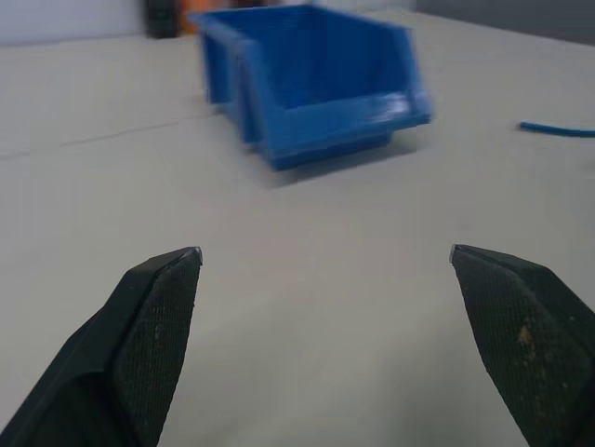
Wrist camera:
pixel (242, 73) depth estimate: 9 inches.
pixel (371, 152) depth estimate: 10 inches.
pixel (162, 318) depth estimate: 3 inches.
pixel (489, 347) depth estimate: 3 inches.
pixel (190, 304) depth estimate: 4 inches.
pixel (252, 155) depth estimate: 10 inches.
